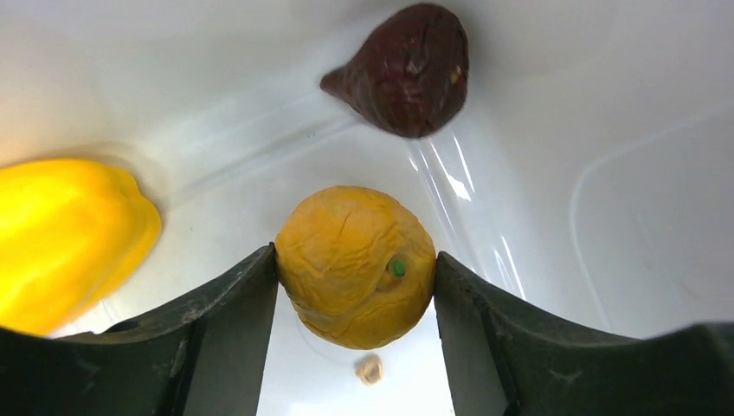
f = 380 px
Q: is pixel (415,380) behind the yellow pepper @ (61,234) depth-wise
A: yes
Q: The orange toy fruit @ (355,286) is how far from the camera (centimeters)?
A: The orange toy fruit @ (355,286) sits about 11.7 centimeters away.
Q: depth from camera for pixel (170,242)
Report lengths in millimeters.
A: Estimated at 199 millimeters.
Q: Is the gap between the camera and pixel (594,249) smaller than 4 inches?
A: no
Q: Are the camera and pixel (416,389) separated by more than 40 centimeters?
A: no
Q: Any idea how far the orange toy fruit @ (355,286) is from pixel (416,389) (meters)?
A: Looks like 0.114 meters.
